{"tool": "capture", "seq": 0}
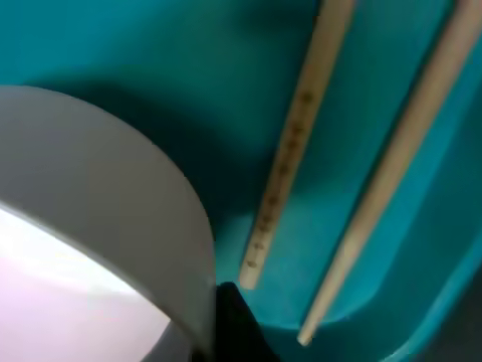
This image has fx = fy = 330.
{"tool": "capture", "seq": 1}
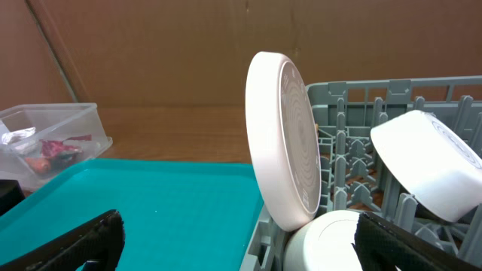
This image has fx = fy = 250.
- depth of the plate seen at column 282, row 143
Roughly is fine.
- approx. 7 inches
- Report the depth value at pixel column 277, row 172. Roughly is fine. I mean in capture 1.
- approx. 7 inches
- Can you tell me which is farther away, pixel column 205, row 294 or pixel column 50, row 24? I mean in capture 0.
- pixel column 50, row 24
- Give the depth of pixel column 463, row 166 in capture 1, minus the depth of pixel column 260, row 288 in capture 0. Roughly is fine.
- 3 inches
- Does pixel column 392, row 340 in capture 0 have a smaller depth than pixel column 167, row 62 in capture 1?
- yes
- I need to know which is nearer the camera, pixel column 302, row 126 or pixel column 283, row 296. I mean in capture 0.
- pixel column 302, row 126
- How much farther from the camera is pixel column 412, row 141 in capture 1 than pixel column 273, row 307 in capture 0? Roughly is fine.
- 4 inches
